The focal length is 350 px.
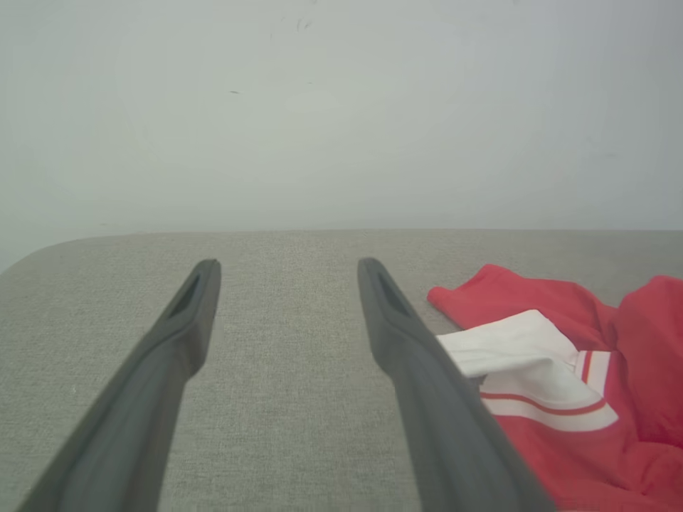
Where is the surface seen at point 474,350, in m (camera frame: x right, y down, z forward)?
(0.097, 0.070, 0.271)

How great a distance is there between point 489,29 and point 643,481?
22.12 inches

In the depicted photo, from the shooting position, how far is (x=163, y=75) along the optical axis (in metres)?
0.491

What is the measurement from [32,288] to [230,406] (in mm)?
291

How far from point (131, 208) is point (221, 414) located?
19.95 inches

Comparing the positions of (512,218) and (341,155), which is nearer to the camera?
(341,155)

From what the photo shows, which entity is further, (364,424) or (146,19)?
(146,19)

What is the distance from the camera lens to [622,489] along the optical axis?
193 mm

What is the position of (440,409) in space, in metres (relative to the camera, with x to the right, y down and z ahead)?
(0.017, 0.027, 0.064)

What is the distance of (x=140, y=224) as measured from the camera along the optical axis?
612 mm

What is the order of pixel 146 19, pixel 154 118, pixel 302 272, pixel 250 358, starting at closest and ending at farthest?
pixel 250 358 → pixel 302 272 → pixel 146 19 → pixel 154 118

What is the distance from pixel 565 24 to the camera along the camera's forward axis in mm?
529

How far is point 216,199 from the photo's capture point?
603 millimetres

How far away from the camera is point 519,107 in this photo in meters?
0.585

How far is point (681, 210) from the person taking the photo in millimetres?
732

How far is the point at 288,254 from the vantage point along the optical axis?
421 mm

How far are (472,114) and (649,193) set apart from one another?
40.9 centimetres
